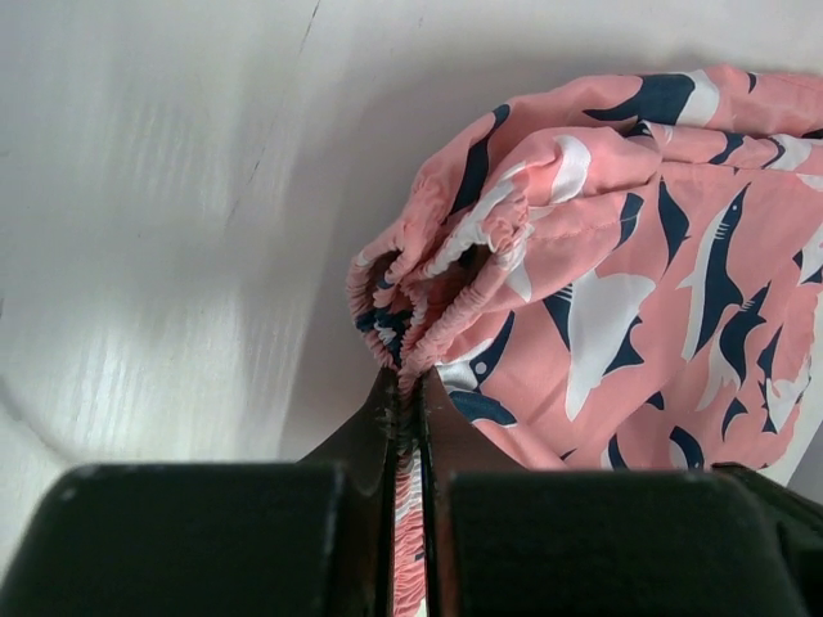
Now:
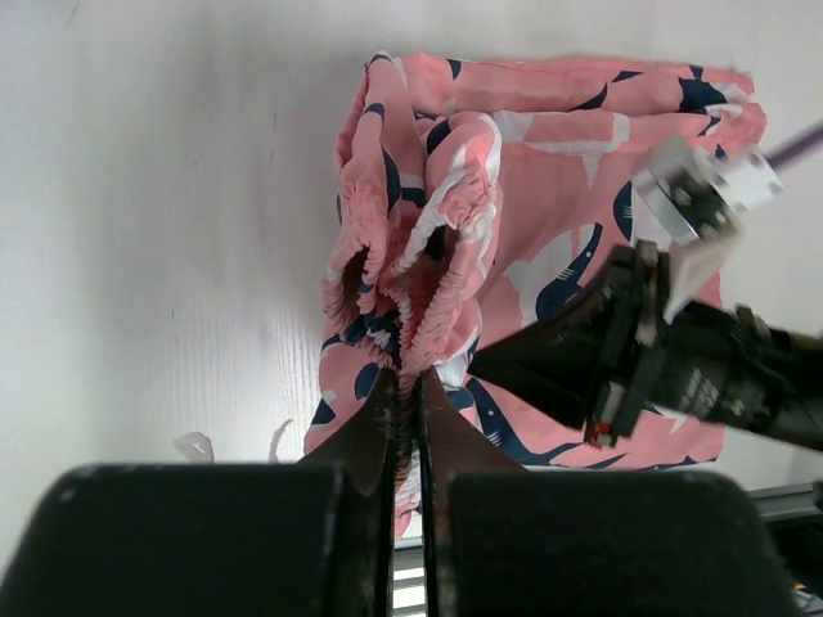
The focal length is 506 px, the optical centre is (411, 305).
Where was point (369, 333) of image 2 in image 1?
moved
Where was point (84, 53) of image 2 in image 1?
out of view
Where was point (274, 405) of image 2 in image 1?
hidden
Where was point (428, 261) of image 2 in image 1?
moved
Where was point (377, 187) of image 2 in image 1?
moved
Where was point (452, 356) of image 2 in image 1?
moved
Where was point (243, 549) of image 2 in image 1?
on the gripper
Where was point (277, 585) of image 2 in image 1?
on the gripper
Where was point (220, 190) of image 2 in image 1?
[187, 62]
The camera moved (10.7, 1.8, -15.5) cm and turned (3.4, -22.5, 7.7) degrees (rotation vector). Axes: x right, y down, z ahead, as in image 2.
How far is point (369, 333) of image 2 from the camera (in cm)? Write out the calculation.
Match in image 1: it moved, so can't triangulate
Depth by eye ≈ 14.8 cm
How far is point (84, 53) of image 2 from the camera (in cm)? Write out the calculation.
Match in image 1: out of view, so can't triangulate
Depth by eye ≈ 27.8 cm
